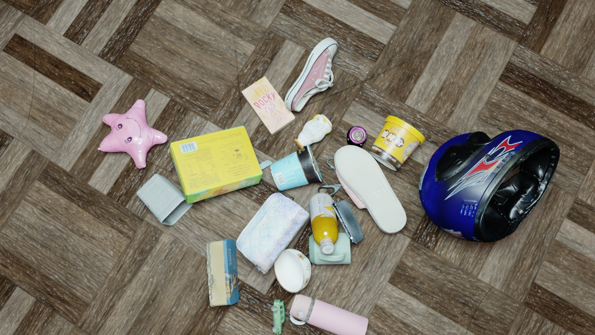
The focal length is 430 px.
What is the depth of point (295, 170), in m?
1.111
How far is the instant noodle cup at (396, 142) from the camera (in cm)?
116.4
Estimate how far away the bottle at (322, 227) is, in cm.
110.1
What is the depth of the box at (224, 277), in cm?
112.7
